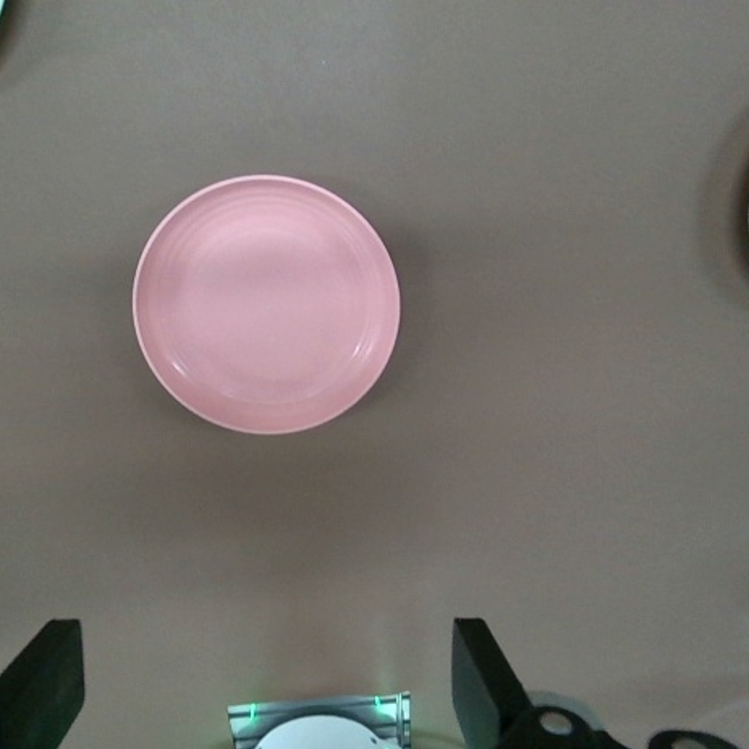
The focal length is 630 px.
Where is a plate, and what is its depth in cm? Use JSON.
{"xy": [266, 303], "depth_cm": 48.7}
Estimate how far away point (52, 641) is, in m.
0.135
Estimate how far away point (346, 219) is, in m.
0.450
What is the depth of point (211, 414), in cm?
50.1
